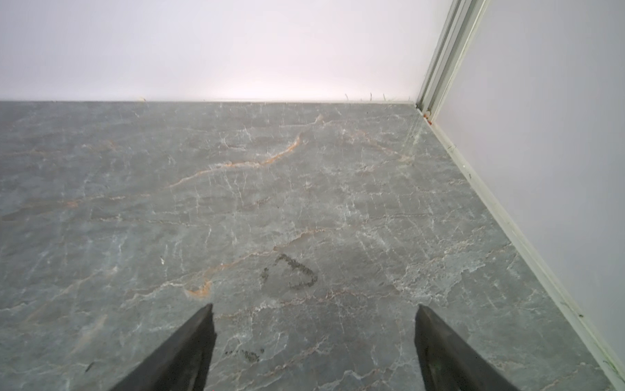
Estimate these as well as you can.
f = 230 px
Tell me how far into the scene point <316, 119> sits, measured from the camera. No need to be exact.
37 cm
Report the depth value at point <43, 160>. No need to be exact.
29 cm
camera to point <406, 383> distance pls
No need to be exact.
16 cm
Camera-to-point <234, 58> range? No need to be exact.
38 cm
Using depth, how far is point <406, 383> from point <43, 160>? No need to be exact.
45 cm
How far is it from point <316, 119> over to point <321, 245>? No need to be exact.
22 cm
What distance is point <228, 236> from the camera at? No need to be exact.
23 cm
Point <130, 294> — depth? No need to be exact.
19 cm
